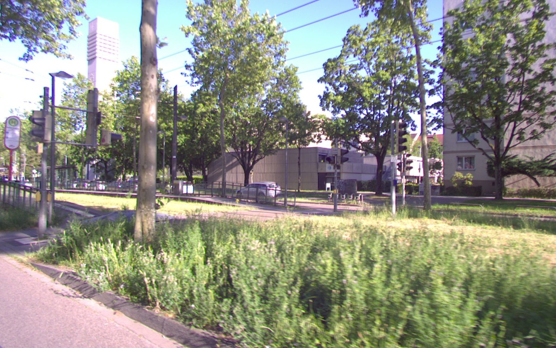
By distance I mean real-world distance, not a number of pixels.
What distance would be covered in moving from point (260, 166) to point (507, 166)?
33.1 metres

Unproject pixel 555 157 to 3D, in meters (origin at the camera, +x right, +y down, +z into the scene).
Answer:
(23.21, -1.36, 30.26)

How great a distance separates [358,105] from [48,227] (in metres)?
29.3

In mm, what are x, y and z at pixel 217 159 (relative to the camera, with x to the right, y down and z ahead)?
(-8339, -2048, 51451)

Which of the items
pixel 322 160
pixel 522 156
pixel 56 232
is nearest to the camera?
pixel 56 232

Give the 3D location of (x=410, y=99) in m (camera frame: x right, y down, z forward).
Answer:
(11.75, -6.41, 32.36)

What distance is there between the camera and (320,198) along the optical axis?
106 ft

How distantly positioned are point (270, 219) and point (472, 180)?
3027 cm

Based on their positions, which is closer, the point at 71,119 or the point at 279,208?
the point at 279,208

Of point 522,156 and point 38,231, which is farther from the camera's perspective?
point 522,156

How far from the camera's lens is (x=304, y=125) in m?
37.2

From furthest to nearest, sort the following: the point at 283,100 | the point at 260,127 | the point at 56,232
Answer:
the point at 260,127 → the point at 283,100 → the point at 56,232

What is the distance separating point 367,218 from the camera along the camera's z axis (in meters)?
13.3

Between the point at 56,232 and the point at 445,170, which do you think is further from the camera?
the point at 445,170

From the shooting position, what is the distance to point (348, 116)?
37.0 m

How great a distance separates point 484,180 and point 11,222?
37.0 meters

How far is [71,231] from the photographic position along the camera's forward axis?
33.8ft

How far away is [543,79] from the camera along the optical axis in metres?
25.7

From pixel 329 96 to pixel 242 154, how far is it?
58.5ft

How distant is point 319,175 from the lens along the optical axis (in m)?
47.8

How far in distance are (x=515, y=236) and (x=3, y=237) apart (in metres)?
12.5

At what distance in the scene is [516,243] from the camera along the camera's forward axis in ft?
24.7

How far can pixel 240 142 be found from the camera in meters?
44.7
